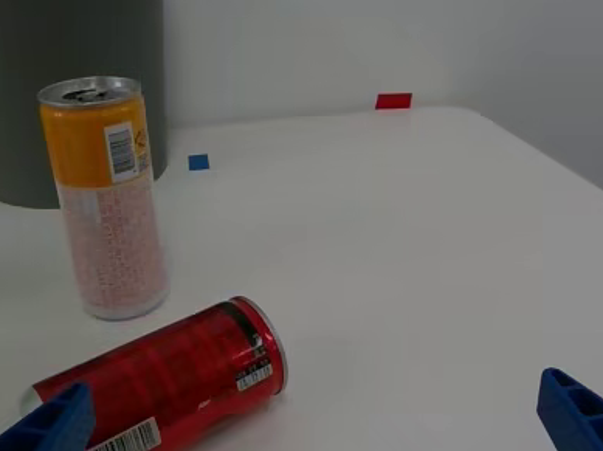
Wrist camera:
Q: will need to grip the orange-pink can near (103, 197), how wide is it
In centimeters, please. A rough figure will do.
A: ~5 centimeters.
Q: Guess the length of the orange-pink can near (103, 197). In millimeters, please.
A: ~139 millimeters.
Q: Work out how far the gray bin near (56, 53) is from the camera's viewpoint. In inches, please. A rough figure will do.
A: ~17 inches.
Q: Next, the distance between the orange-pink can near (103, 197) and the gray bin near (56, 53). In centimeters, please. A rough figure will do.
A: ~17 centimeters.
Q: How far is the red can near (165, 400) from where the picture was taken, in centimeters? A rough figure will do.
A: ~25 centimeters.
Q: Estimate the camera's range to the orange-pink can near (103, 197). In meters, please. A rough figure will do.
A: ~0.32 meters.
